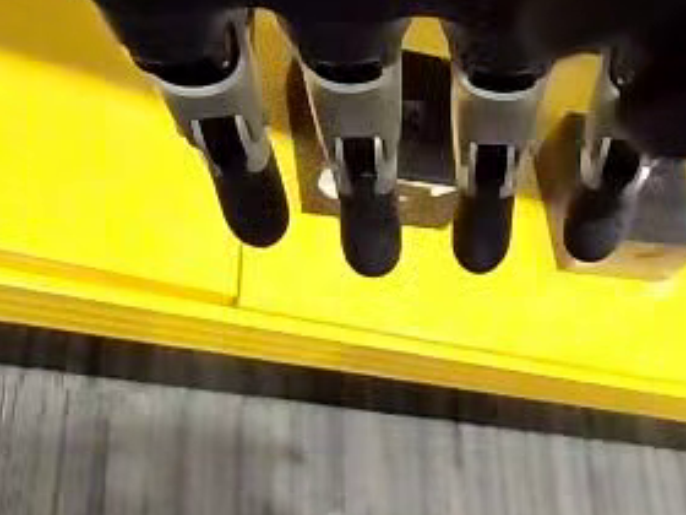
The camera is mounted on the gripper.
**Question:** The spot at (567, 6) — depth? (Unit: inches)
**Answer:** 2.6 in

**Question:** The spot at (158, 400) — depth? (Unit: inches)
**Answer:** 24.5 in

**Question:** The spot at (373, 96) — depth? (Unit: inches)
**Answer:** 5.4 in

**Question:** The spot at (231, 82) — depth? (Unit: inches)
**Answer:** 4.9 in

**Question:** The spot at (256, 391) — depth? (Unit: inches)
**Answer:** 25.5 in

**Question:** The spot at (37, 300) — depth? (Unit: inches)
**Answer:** 18.5 in

